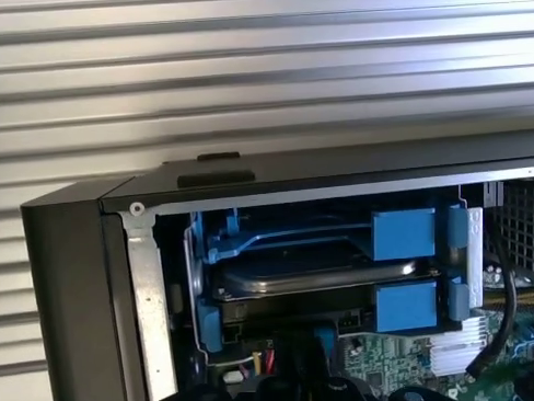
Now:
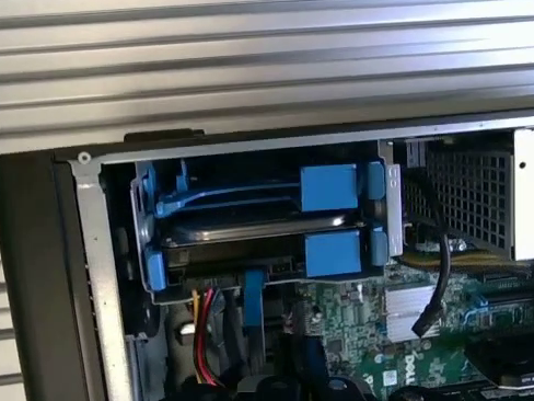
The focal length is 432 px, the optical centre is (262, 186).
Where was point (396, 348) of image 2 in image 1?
[439, 382]
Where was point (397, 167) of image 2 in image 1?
[479, 210]
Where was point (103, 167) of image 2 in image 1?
[157, 218]
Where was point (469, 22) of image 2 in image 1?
[517, 35]
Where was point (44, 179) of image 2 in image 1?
[90, 232]
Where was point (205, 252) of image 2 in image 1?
[264, 306]
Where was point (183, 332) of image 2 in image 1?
[227, 380]
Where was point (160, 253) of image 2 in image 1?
[216, 310]
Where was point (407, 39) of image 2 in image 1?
[451, 54]
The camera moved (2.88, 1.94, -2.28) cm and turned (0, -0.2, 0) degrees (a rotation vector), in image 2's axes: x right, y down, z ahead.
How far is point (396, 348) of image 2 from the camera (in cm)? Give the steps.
Match in image 1: (439, 382)
Lens distortion: small
With the camera's turn undone = (439, 382) rotated by (0, 0.2, 0) degrees = (441, 382)
Parallax in x = 441 - 396 = 45 px
Pixels from centre = 441 - 262 = 179 px
Depth = (focal length * move right - pixels from centre * move ahead) / parallax = (432 * 2.88 - 179 * (-2.28)) / 45 = (1244.16 - (-408.12)) / 45 = 1652.28 / 45 = 36.7 cm
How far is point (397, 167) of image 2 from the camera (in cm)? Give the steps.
Match in image 1: (479, 210)
Lens distortion: small
With the camera's turn undone = (479, 210) rotated by (0, 0.2, 0) degrees = (481, 210)
Parallax in x = 481 - 397 = 84 px
Pixels from centre = 481 - 262 = 219 px
Depth = (focal length * move right - pixels from centre * move ahead) / parallax = (432 * 2.88 - 219 * (-2.28)) / 84 = (1244.16 - (-499.32)) / 84 = 1743.48 / 84 = 20.8 cm
